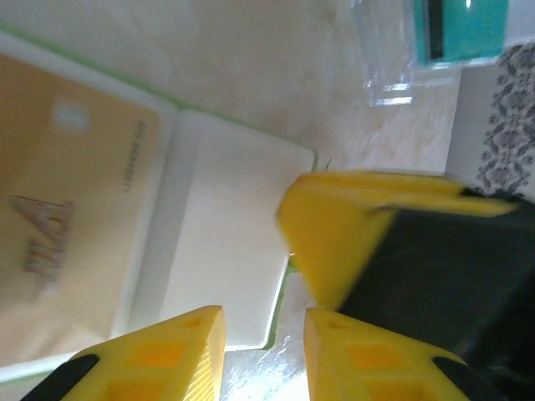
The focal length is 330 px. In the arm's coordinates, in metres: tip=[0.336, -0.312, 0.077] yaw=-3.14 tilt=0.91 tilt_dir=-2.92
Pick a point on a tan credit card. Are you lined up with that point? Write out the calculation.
Tan credit card: pixel (78, 144)
Where the gripper would land, going straight down: (165, 273)
Error right in the picture ≈ -0.021 m
Error up in the picture ≈ 0.048 m
Picture right, in the arm's axes = (cos(yaw), sin(yaw)) = (cos(-3.14), sin(-3.14)) = (-1.000, -0.002)
Picture up, in the arm's axes = (-sin(yaw), cos(yaw)) = (0.002, -1.000)
Move = error right × picture right + error up × picture up = -0.021 × (-1.000, -0.002) + 0.048 × (0.002, -1.000) = (0.021, -0.048) m
New position = tip + move = (0.336, -0.312) + (0.021, -0.048) = (0.357, -0.360) m
Distance to move = √(0.021² + (-0.048)²) = 0.052 m
Lined up (within 0.02 m)? 0.052 ≥ 0.02, so no
